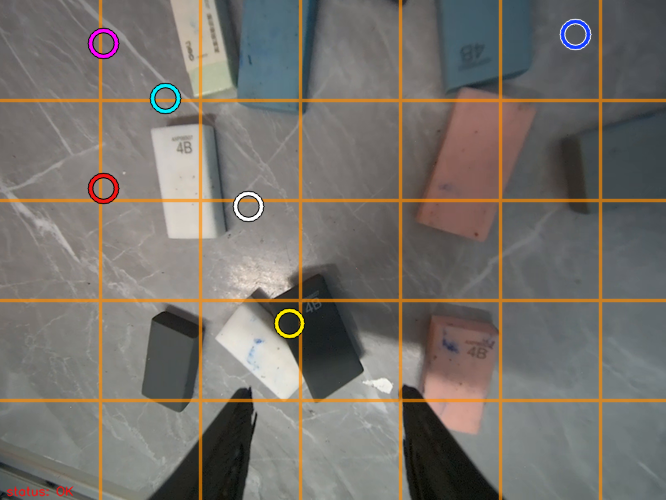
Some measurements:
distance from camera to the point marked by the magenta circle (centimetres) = 11.8
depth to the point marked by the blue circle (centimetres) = 9.1
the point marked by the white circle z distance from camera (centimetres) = 12.5
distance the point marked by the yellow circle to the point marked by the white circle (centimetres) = 5.2
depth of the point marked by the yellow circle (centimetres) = 11.6
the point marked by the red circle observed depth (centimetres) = 13.5
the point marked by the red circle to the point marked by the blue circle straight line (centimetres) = 20.1
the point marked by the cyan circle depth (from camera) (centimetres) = 11.9
